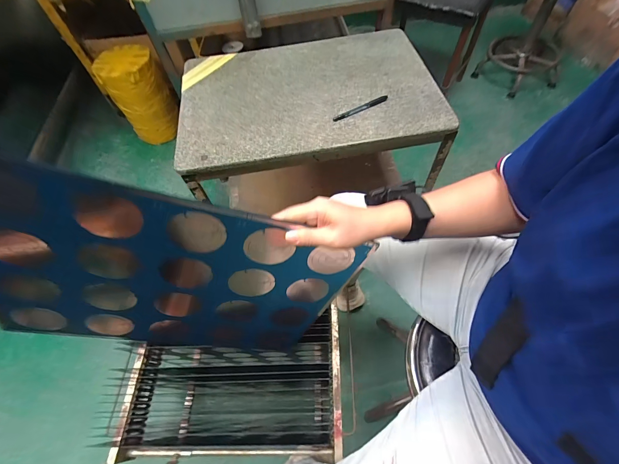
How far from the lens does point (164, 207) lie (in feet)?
1.02

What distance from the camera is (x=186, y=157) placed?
24.61 inches

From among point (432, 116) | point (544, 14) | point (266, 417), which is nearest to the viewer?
point (432, 116)

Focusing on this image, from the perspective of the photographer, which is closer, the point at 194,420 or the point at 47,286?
the point at 47,286

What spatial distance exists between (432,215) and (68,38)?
1568mm

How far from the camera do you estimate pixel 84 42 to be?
1196 millimetres

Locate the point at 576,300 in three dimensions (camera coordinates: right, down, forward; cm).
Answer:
(20.8, 5.4, 23.3)

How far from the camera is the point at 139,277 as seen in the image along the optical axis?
1.247ft

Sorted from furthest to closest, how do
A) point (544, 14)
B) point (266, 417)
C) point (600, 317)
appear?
point (544, 14) → point (266, 417) → point (600, 317)

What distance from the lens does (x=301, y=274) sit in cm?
42.6

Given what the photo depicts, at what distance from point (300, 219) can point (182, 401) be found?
61.2 cm

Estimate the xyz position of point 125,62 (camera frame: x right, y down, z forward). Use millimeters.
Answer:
(-700, -646, 1135)

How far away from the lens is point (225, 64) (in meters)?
0.78

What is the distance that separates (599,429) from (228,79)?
85.8 cm

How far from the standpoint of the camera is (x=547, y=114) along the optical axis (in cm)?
136.2

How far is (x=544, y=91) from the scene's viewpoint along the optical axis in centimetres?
138.1

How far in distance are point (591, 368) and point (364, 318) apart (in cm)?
73.0

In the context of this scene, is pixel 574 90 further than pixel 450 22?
Yes

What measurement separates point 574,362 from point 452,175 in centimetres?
110.7

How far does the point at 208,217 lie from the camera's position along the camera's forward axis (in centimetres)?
32.6

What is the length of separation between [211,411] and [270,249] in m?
0.55

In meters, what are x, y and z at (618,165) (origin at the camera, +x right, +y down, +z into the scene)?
(0.214, -0.046, 0.206)

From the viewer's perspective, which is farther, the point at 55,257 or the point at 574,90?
the point at 574,90
